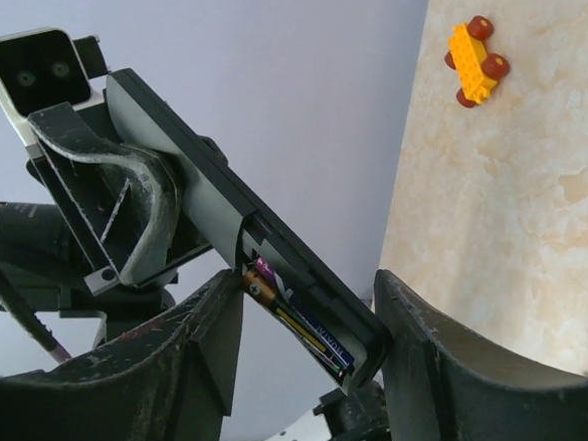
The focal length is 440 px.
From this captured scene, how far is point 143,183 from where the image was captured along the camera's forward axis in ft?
0.521

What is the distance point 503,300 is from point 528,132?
17.3 cm

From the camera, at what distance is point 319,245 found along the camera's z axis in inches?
28.68

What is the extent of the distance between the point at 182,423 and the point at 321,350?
5.5 cm

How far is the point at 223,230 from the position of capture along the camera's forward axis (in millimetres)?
146

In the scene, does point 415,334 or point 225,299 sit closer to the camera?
point 415,334

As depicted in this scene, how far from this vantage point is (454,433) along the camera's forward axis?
0.062 metres

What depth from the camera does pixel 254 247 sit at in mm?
134

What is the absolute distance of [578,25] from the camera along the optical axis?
0.376 m

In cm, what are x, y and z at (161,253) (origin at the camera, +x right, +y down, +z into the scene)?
(-5.9, 1.5, 19.7)

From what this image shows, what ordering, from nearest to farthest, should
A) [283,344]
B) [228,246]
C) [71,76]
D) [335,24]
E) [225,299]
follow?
1. [225,299]
2. [228,246]
3. [71,76]
4. [335,24]
5. [283,344]

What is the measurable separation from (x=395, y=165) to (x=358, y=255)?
16.8 centimetres

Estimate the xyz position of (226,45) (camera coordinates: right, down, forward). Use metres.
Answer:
(-0.097, -0.253, 0.632)

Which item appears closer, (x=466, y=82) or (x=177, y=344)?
(x=177, y=344)

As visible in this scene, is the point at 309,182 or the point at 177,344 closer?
the point at 177,344

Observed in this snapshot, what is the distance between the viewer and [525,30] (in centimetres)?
43.8

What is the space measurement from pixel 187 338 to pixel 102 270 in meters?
0.146

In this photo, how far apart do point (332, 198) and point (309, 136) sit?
0.109m

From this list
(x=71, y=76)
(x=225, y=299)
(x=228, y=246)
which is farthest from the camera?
(x=71, y=76)

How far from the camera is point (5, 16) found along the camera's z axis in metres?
0.562

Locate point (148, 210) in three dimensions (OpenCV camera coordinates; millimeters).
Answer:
(-57, -4, 174)

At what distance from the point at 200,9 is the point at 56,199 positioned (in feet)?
1.582

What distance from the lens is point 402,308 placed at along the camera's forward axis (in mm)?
103
